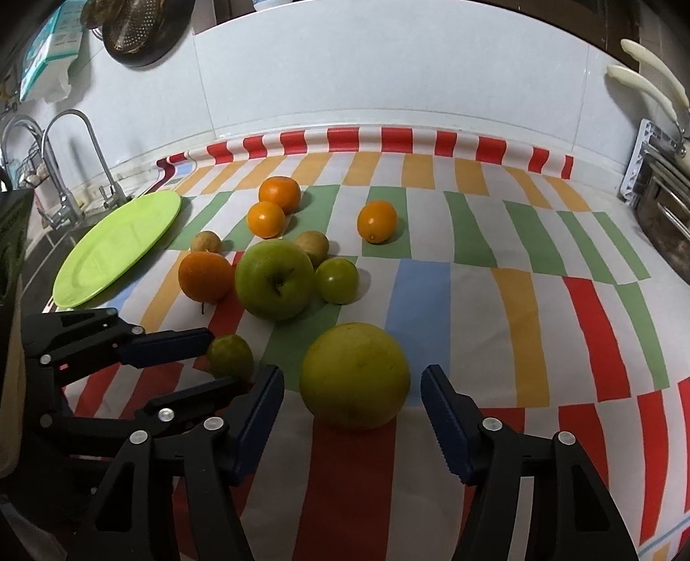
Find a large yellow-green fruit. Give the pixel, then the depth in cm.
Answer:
(355, 374), 9.6 cm

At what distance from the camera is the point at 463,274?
0.187 metres

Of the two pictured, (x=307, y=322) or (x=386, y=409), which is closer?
(x=386, y=409)

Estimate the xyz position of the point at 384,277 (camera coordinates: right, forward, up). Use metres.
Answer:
(0.027, 0.192, 0.002)

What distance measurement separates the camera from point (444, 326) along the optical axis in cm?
15.8

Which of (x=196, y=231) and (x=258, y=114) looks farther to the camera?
(x=258, y=114)

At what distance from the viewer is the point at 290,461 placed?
0.112 m

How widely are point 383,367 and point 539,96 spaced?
423 millimetres

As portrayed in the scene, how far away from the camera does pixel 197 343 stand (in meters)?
0.142

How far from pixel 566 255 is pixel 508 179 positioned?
149 millimetres

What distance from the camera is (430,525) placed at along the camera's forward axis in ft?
0.272

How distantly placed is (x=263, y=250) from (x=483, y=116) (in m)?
0.358

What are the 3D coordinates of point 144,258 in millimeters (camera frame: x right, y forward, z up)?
(-218, 243, 27)

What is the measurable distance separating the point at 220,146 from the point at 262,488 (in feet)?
1.484

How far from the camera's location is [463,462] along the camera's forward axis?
0.059 m

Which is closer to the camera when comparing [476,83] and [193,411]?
[193,411]

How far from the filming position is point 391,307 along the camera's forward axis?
0.566ft

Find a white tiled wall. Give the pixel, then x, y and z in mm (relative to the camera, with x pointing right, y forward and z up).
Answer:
(393, 68), at (62, 284, 284)

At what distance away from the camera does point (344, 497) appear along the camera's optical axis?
98 millimetres
